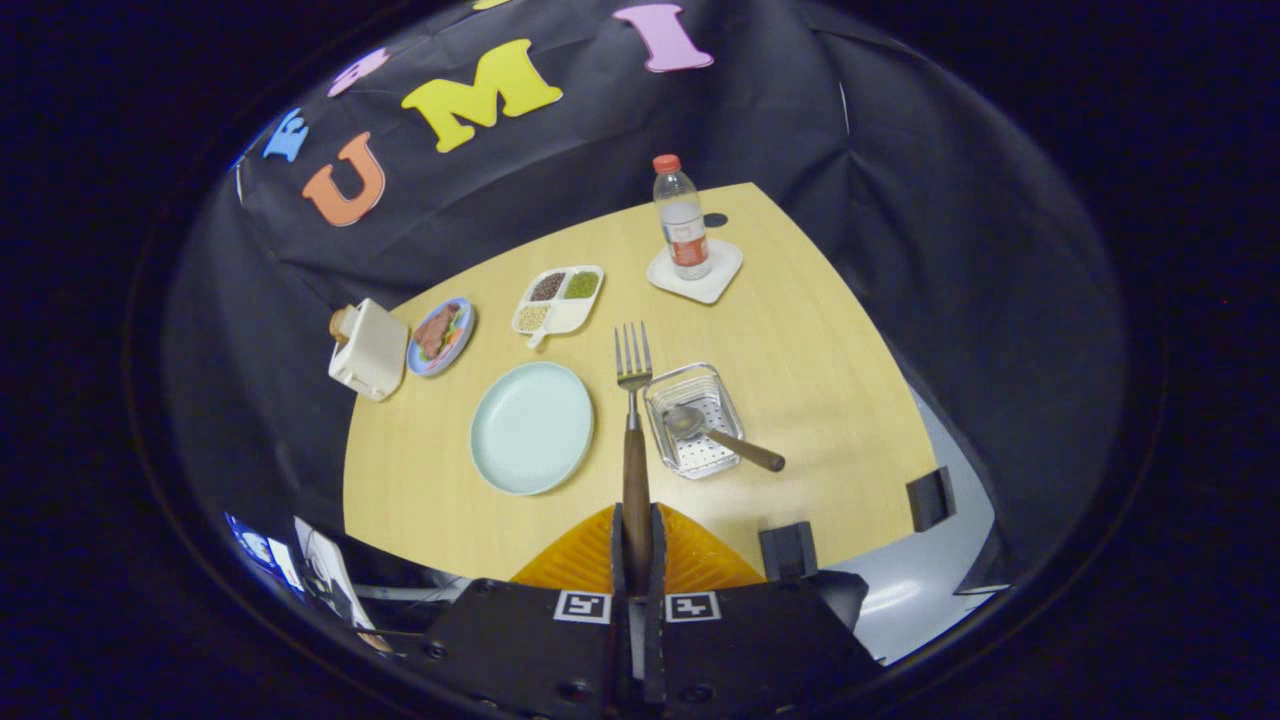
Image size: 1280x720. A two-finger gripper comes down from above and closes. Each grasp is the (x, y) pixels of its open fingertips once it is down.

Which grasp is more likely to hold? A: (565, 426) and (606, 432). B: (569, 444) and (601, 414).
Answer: A

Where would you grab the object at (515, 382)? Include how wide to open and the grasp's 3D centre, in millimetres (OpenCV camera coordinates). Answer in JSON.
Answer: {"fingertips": [[562, 420], [608, 425]], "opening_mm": 68, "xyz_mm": [-82, 81, 400]}

